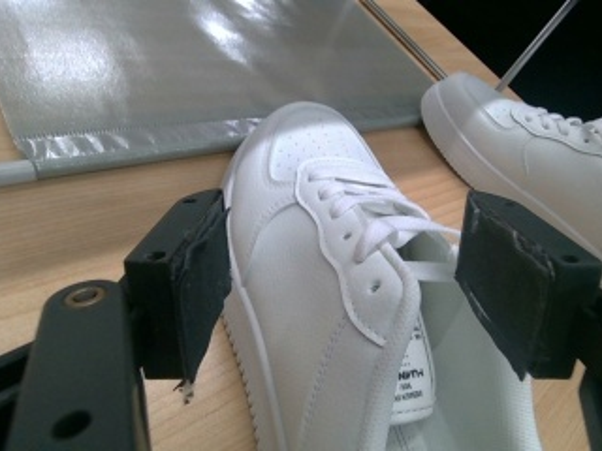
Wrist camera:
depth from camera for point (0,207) approximately 20.4cm
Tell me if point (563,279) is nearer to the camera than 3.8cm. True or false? false
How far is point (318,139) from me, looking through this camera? approximately 23.4cm
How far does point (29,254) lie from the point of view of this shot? approximately 19.6cm
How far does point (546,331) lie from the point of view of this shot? approximately 7.5cm
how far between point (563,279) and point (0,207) approximately 23.5cm
